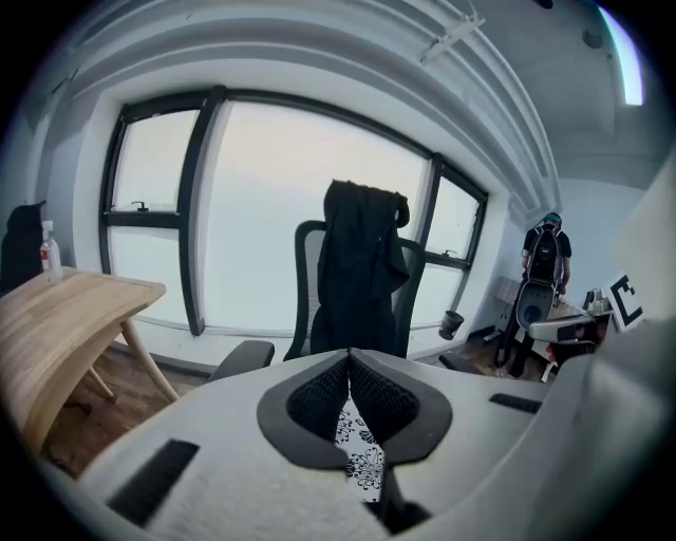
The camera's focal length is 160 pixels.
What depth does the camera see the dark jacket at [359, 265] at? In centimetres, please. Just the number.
51.5
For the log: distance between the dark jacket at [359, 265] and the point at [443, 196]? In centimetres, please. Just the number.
118.8
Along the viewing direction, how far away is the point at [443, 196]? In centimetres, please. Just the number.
113.6
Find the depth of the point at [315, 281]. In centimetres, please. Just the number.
51.3
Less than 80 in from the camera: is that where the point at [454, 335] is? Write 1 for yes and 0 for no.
1
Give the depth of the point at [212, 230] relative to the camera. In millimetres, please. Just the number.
767
